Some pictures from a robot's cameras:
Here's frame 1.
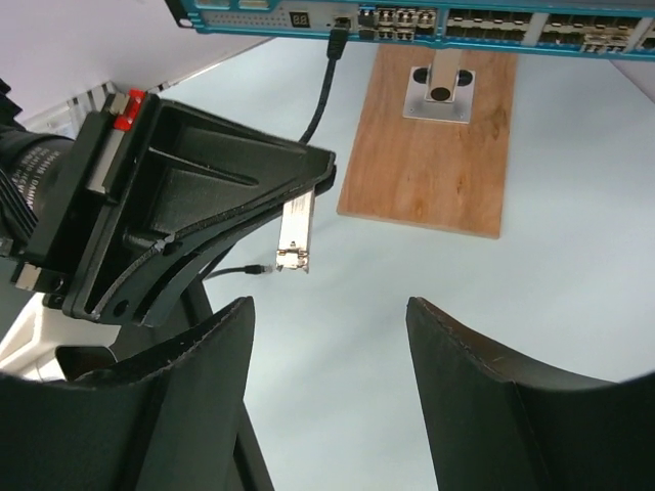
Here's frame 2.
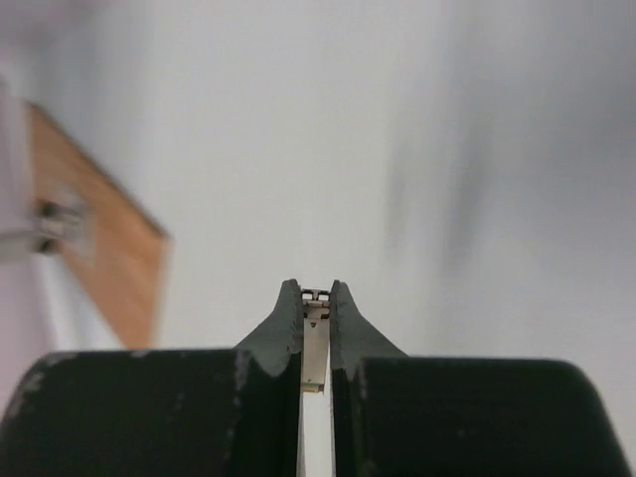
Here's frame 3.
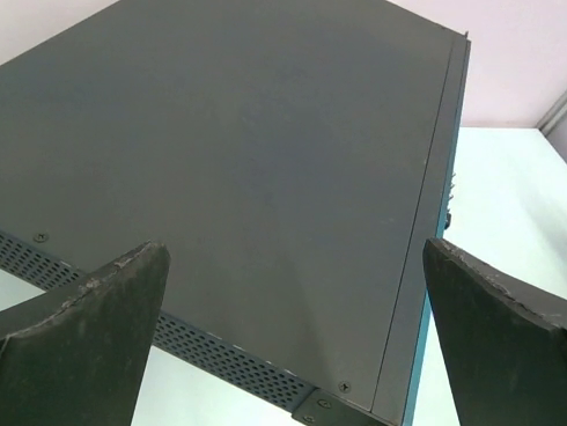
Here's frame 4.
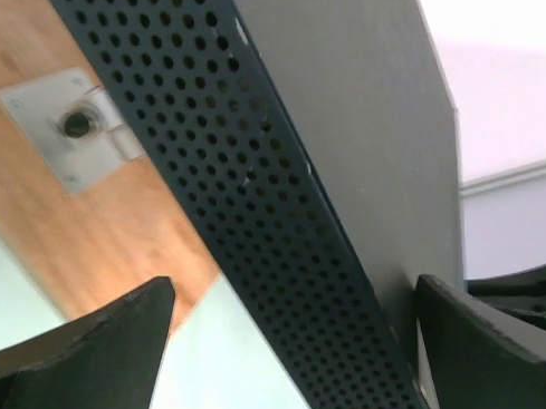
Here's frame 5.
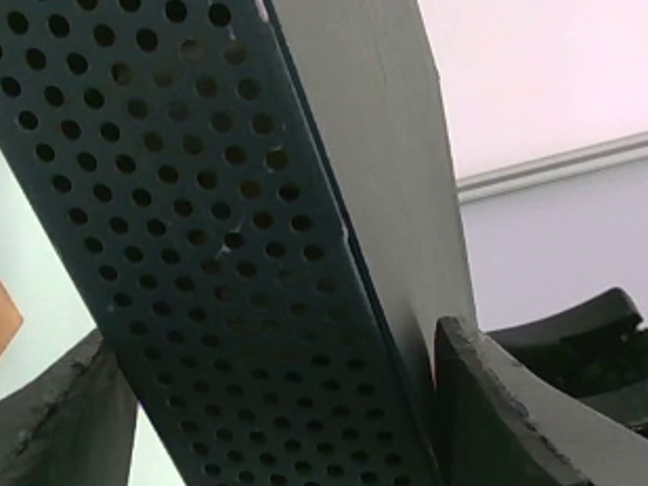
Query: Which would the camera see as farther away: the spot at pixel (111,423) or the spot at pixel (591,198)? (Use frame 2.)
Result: The more distant is the spot at pixel (591,198).
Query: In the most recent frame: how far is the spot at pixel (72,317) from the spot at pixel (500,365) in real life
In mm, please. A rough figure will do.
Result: They're about 535 mm apart.
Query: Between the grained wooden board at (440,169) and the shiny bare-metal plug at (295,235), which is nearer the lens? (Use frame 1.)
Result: That's the shiny bare-metal plug.
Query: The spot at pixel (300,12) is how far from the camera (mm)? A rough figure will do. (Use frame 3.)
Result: The depth is 424 mm.
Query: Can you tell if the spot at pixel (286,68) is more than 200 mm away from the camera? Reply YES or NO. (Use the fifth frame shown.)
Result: NO
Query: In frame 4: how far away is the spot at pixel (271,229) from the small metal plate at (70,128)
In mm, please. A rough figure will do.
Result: About 302 mm apart.
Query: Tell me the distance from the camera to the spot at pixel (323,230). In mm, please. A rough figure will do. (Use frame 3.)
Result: Roughly 265 mm from the viewpoint.
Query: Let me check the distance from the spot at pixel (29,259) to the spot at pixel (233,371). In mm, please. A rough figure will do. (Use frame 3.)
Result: roughly 113 mm
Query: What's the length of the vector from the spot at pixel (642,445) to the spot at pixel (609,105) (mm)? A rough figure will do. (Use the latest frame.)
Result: Best guess: 1022 mm.
